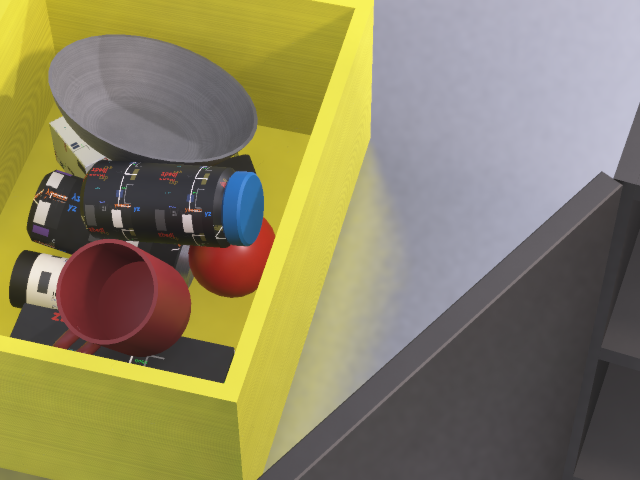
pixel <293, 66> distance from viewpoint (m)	1.47
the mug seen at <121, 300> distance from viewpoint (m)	1.28
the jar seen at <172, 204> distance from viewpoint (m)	1.29
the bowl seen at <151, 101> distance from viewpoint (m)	1.46
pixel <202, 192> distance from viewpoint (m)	1.28
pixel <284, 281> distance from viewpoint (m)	1.25
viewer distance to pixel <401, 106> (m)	1.56
